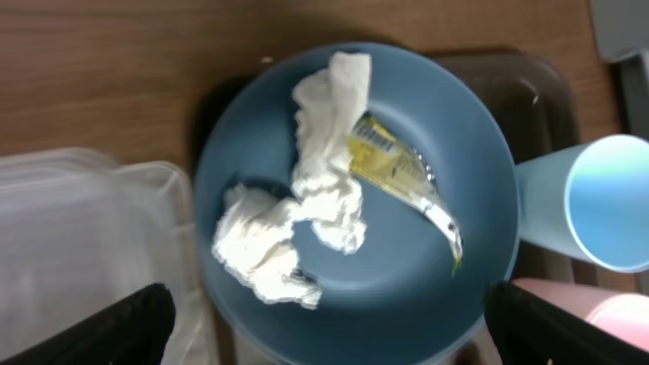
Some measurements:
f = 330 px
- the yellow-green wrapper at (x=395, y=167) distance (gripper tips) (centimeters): 13.0
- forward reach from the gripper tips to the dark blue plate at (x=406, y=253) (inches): 5.0
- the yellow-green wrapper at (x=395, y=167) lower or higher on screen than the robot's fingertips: higher
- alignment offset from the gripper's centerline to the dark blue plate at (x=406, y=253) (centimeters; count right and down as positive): (6.0, 8.4)
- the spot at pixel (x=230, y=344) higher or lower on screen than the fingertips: lower
